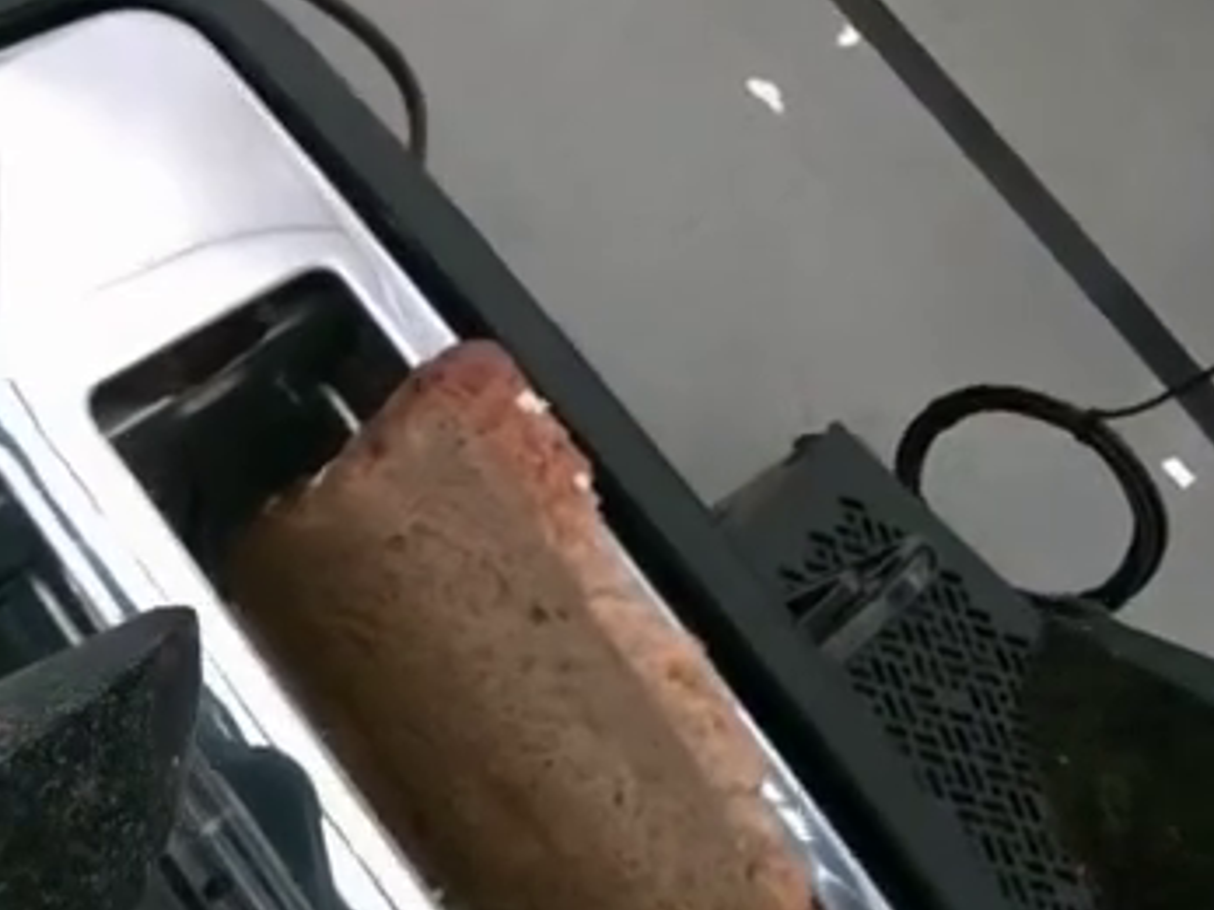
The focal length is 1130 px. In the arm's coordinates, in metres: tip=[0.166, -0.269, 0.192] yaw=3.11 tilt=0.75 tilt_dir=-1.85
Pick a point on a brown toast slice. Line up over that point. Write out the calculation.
Brown toast slice: pixel (544, 691)
Where the gripper would land: (564, 667)
Offset right in the image ≈ -0.002 m
Offset up in the image ≈ -0.002 m
Image right, in the arm's axes = (cos(yaw), sin(yaw)) = (cos(3.11), sin(3.11)) = (-1.000, 0.032)
Image up, in the arm's axes = (-sin(yaw), cos(yaw)) = (-0.032, -1.000)
Move = offset right * image right + offset up * image up = -0.002 * (-1.000, 0.032) + (-0.002) * (-0.032, -1.000) = (0.002, 0.002) m
Target = tip + move = (0.166, -0.269) + (0.002, 0.002) = (0.168, -0.267) m
Distance to move = sqrt(0.002^2 + 0.002^2) = 0.003 m
Lined up before moving (within 0.02 m)? 0.003 < 0.02, so yes
